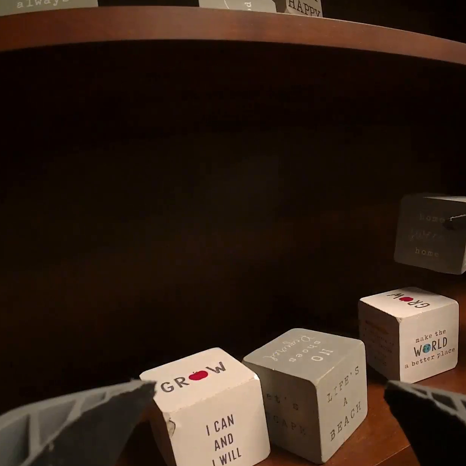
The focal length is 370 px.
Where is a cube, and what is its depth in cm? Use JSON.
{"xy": [310, 373], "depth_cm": 26.8}
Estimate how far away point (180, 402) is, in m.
0.249
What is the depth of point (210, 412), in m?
0.256
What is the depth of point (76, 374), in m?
0.432
